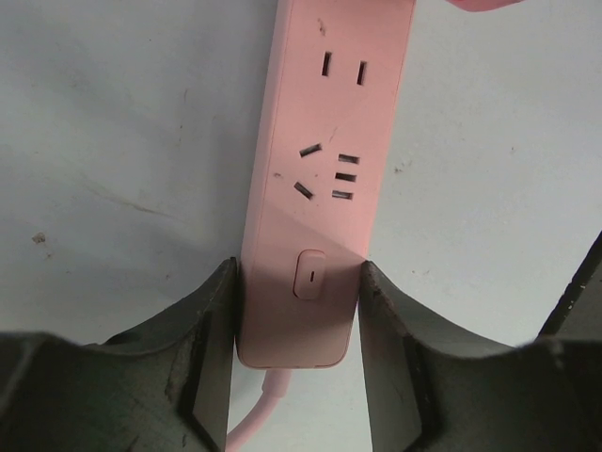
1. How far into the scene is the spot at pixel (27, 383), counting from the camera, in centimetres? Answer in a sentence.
The depth of the spot at pixel (27, 383) is 3.8 cm.
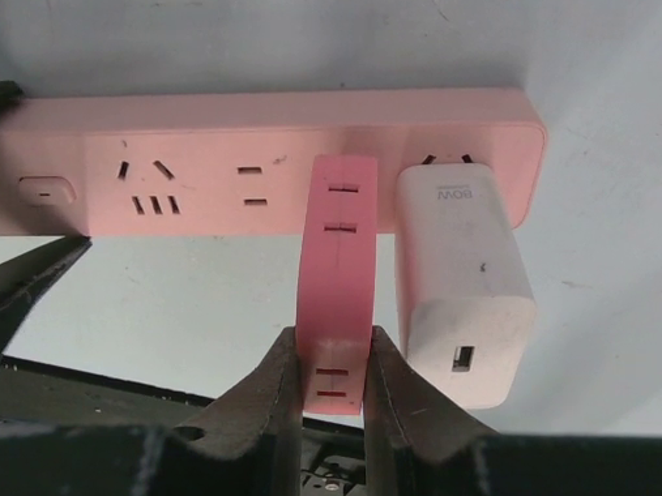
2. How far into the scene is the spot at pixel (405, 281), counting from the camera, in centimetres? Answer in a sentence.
The depth of the spot at pixel (405, 281) is 14.4 cm.
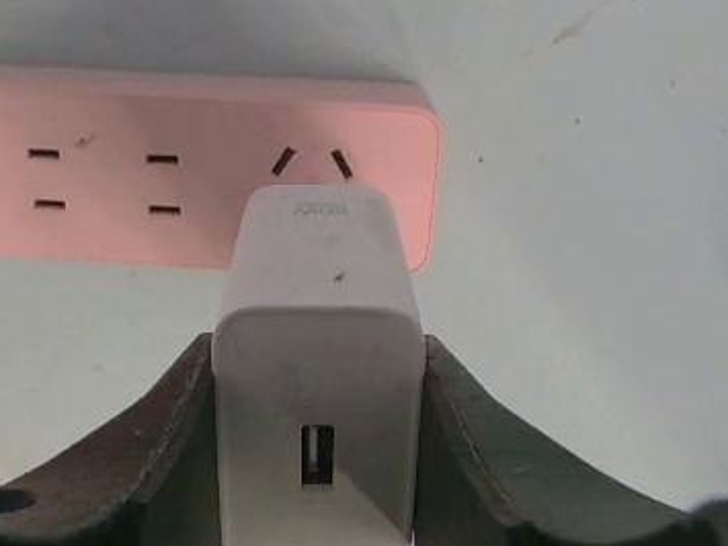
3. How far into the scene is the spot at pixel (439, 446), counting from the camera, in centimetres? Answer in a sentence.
The depth of the spot at pixel (439, 446) is 10.4 cm.
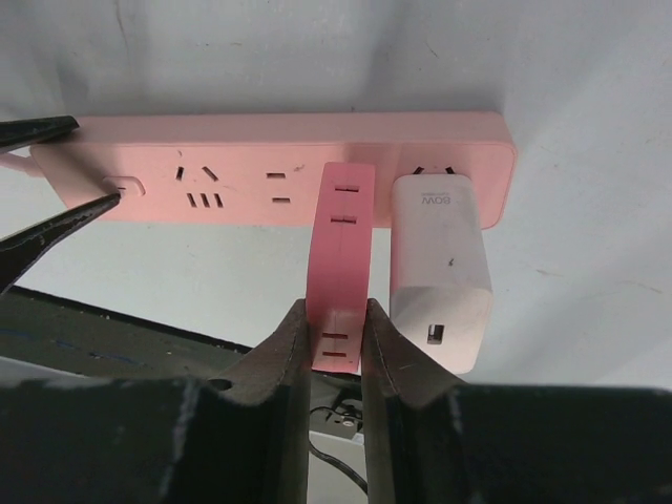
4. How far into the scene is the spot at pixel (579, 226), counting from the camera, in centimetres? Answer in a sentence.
The depth of the spot at pixel (579, 226) is 19.8 cm.
